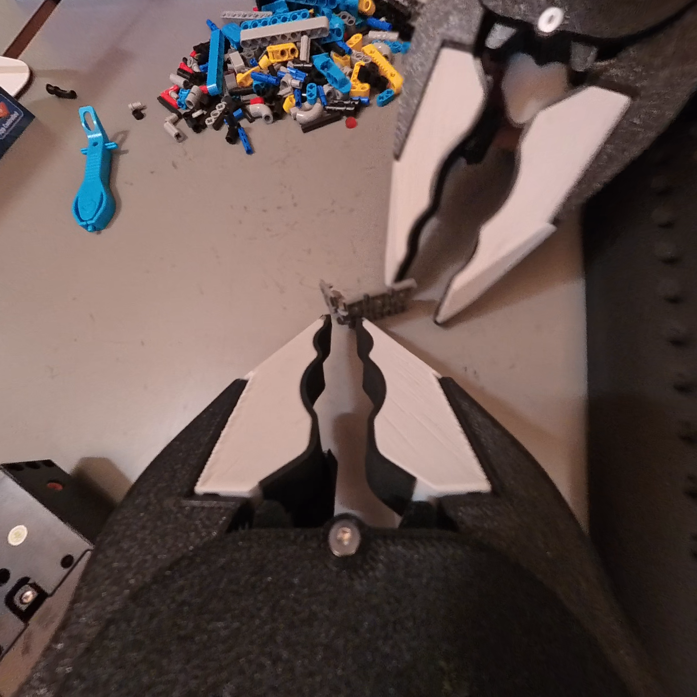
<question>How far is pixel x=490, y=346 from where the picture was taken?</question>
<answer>roughly 6 inches</answer>
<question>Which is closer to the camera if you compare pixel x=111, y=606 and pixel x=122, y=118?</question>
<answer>pixel x=111, y=606</answer>
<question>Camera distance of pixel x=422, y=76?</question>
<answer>roughly 5 inches</answer>
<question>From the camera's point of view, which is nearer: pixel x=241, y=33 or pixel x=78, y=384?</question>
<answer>pixel x=78, y=384</answer>
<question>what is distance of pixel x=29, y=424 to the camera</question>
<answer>roughly 7 inches</answer>
